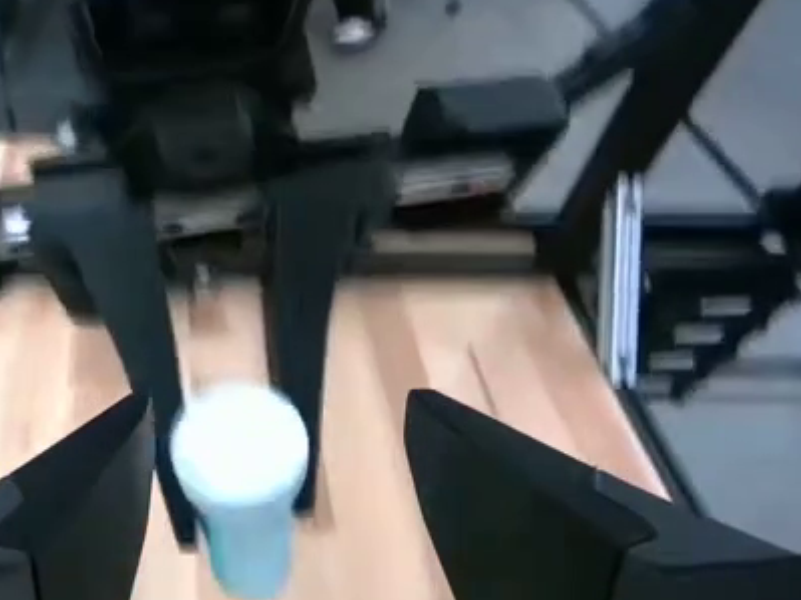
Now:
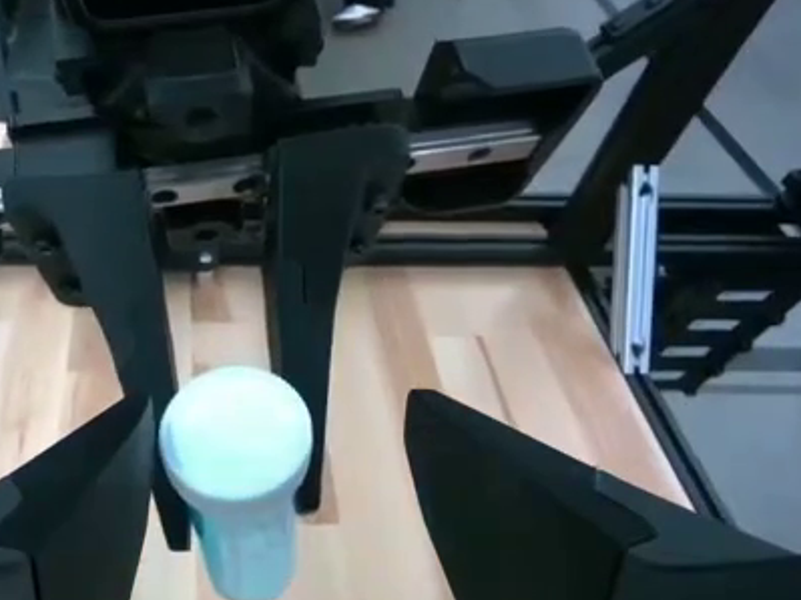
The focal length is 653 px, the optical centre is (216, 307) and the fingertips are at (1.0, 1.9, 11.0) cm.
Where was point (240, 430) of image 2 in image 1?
[241, 439]
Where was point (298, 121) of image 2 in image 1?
[295, 156]
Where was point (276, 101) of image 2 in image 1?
[274, 139]
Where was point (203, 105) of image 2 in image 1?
[208, 148]
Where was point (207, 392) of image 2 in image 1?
[212, 405]
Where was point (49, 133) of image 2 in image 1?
[66, 173]
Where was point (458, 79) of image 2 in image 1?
[439, 123]
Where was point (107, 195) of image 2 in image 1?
[120, 228]
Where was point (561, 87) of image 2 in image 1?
[532, 130]
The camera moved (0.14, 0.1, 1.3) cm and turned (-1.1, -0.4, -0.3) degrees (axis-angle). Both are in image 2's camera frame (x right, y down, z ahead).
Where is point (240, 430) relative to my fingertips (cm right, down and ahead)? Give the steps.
In image 1: (241, 439)
Lens distortion: small
Corrected for the turn = (241, 439) rotated by (1.1, 0.4, 0.3) degrees = (245, 426)
Shift in x = 245 - 240 = 5 px, too small to triangulate
Depth by eye: about 10.9 cm
Right of the camera = (x - centre x) * depth / focal length = (240 - 216) * 10.9 / 653 = 0.4 cm
Down from the camera = (y - centre y) * depth / focal length = (430 - 307) * 10.9 / 653 = 2.1 cm
Offset = (right, down, depth) - fingertips = (0.4, 2.1, 10.9) - (1.0, 1.9, 11.0) = (-0.6, 0.2, -0.1) cm
Between the fingers? yes
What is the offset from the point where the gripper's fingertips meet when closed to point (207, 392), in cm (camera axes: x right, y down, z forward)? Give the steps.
In image 1: (212, 405)
Lens distortion: small
Corrected for the turn = (212, 405) rotated by (1.1, 0.4, 0.3) degrees = (216, 392)
Shift in x = 216 - 207 = 9 px, too small to triangulate
Depth by eye: about 11.4 cm
Right of the camera = (x - centre x) * depth / focal length = (207 - 216) * 11.4 / 653 = -0.2 cm
Down from the camera = (y - centre y) * depth / focal length = (392 - 307) * 11.4 / 653 = 1.5 cm
Offset = (right, down, depth) - fingertips = (-0.2, 1.5, 11.4) - (1.0, 1.9, 11.0) = (-1.2, -0.4, 0.4) cm
Between the fingers? maybe
